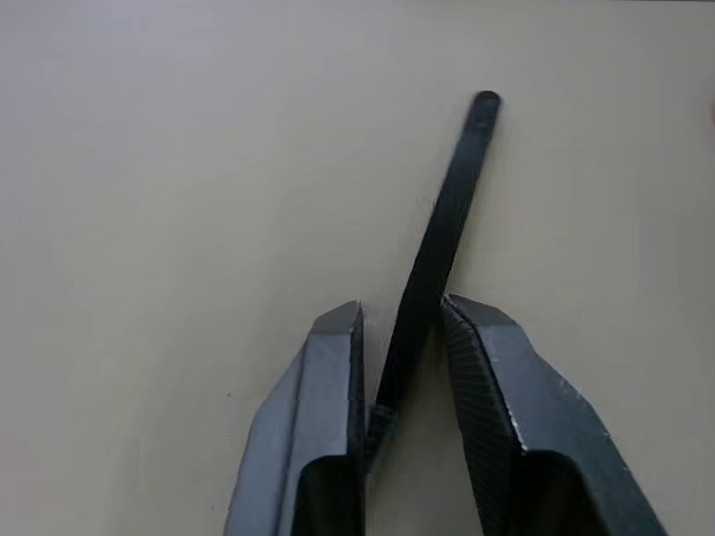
**What's farther from the viewpoint: point (341, 164) or point (174, 390)?**
Point (341, 164) is the more distant one.

**Of the single black tweezer at (437, 248) and point (264, 414), which has the smaller depth?**
Point (264, 414) is nearer the lens.

**Distance from camera to point (469, 359): does it exceed 2 inches?**
Yes

**Along the viewing direction, how far away is point (189, 489), in inches? A rough figure will do.**
It's about 4 inches away.

**Estimate how far from the lens point (495, 269) is. Report lengths in inches. A rough figure will do.**
5 inches or so.

